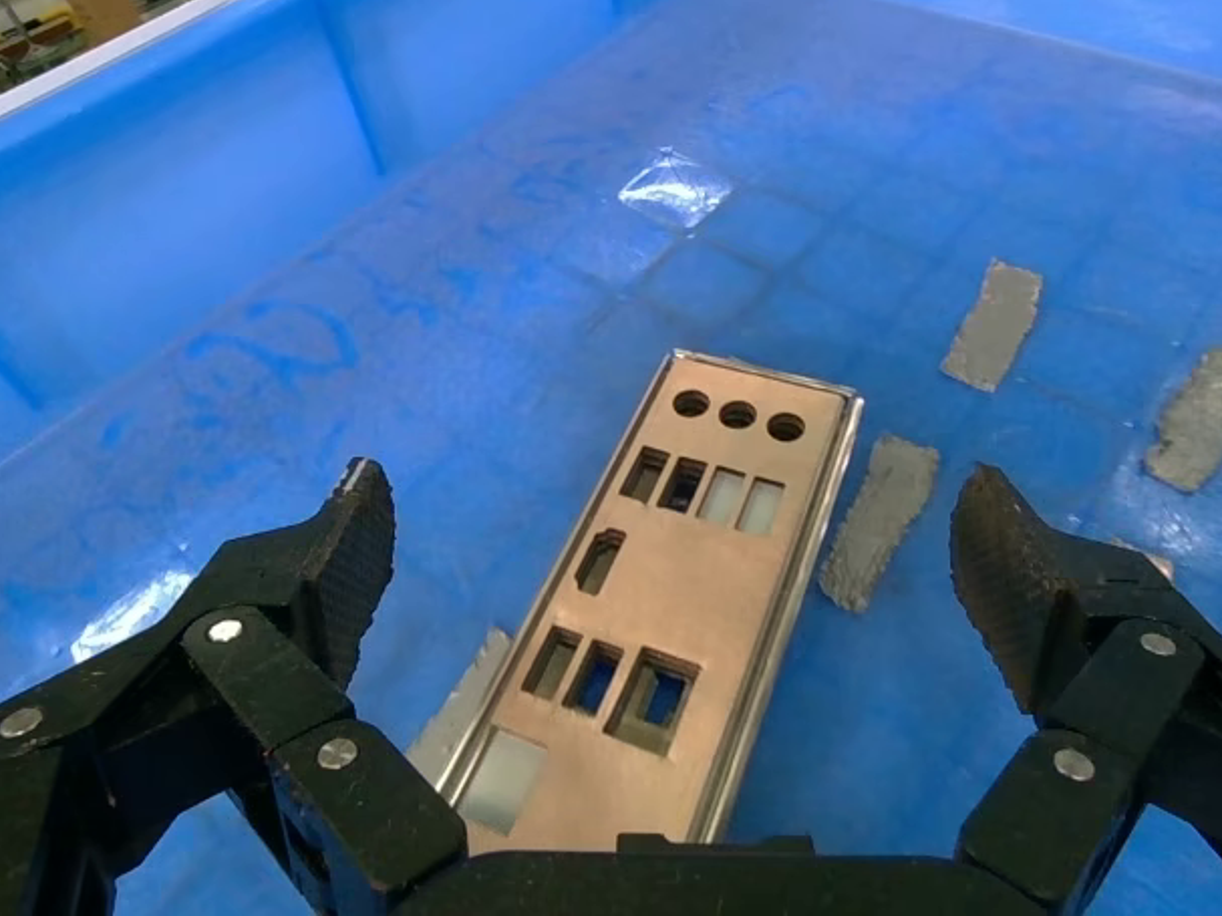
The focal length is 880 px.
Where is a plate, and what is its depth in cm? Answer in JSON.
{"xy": [679, 554], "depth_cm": 19.0}
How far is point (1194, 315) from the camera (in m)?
0.24
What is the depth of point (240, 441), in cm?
24.6
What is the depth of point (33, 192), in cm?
22.8
